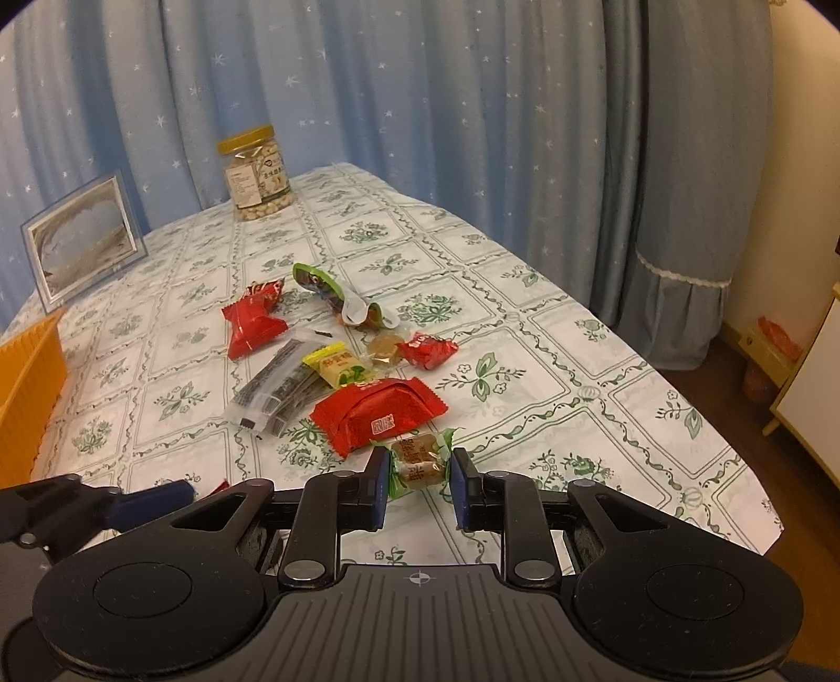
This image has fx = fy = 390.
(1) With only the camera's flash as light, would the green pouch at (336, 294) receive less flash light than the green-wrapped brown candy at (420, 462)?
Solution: yes
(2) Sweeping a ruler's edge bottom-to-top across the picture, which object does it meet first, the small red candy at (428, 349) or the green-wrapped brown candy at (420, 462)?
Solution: the green-wrapped brown candy
